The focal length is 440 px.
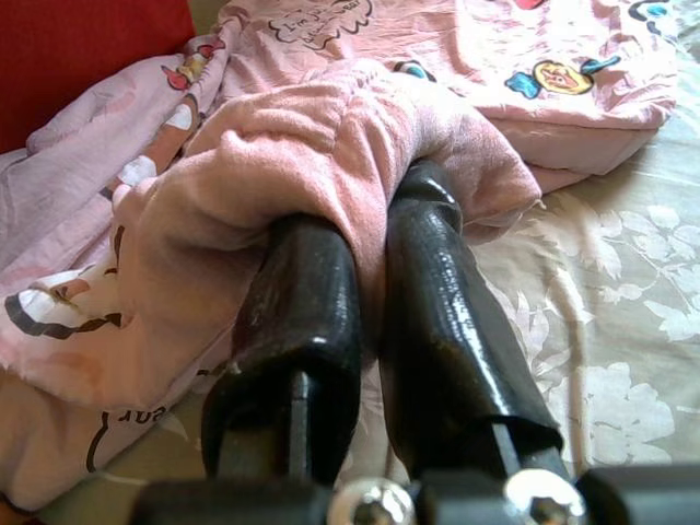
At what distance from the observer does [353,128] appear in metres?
0.074

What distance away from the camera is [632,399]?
13.23 inches

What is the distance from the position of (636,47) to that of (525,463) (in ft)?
2.218

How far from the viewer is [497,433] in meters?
0.070

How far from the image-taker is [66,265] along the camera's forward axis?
36.2cm

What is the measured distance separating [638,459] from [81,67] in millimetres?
662

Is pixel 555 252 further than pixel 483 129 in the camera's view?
Yes

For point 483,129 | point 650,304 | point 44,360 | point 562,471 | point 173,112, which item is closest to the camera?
point 562,471

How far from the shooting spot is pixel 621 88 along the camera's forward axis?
517 mm

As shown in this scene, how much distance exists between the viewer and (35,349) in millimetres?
295

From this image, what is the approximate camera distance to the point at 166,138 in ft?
1.635

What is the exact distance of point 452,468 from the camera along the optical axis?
78mm

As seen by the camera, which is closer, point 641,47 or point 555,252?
point 555,252

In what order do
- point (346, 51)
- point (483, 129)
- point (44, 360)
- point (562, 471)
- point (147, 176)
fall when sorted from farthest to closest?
point (346, 51) > point (147, 176) > point (44, 360) > point (483, 129) > point (562, 471)

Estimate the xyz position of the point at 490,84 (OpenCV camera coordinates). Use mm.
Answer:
(185, -224, 557)

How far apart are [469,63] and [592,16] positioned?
8.75 inches

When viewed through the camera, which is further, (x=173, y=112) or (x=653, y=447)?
(x=173, y=112)

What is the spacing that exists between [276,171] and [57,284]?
0.322 meters

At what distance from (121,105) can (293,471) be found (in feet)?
1.765

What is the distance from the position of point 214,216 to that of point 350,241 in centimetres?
2.9

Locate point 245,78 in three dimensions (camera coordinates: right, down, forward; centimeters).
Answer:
(-13.5, -24.0, 57.9)

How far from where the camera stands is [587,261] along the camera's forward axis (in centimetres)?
41.2

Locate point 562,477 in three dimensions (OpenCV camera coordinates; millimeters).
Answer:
(34, 34, 67)
